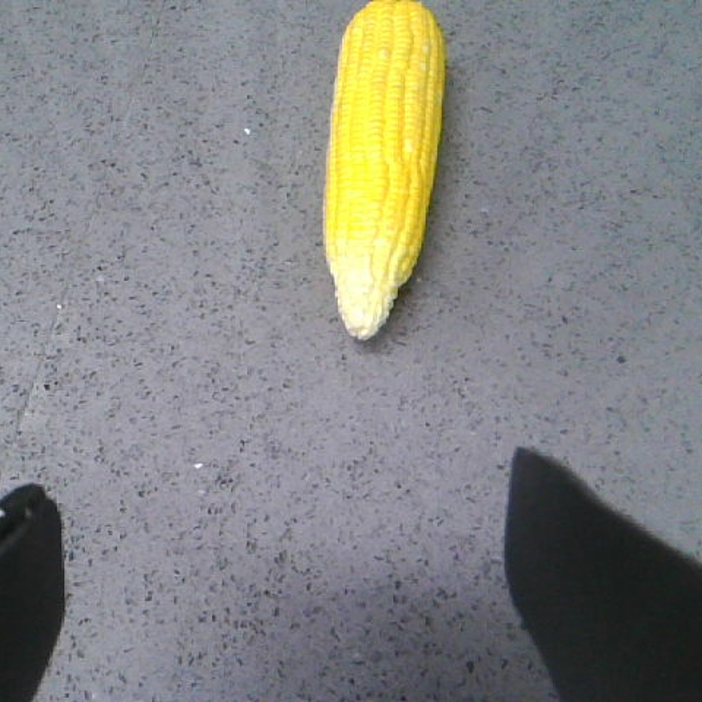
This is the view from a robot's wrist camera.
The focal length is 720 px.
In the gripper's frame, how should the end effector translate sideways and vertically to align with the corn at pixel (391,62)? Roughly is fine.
right: 5cm / up: 7cm

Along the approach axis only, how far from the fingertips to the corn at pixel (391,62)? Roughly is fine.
around 25cm

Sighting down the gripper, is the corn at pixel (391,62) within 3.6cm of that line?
no

